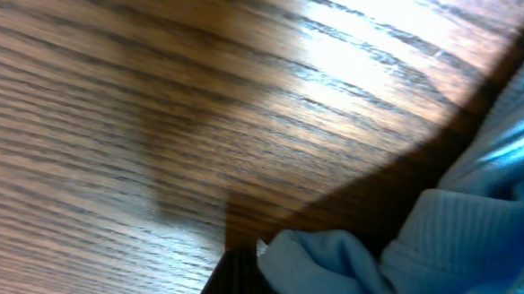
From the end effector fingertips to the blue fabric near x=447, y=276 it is 5.9 cm.
